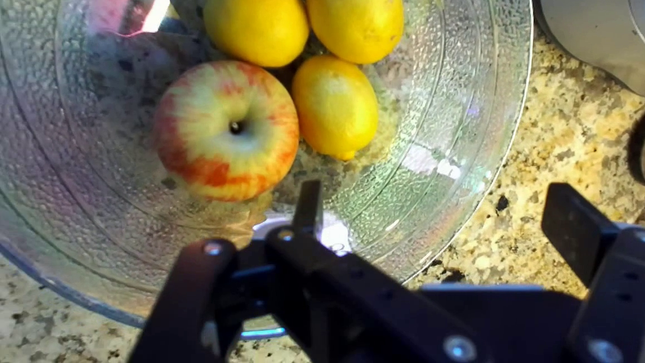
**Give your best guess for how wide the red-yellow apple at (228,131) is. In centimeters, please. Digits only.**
7.8

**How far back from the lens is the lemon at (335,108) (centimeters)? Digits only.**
25.2

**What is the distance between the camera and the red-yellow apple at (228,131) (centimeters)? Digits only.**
22.6

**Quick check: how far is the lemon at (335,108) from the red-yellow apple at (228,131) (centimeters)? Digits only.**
6.6

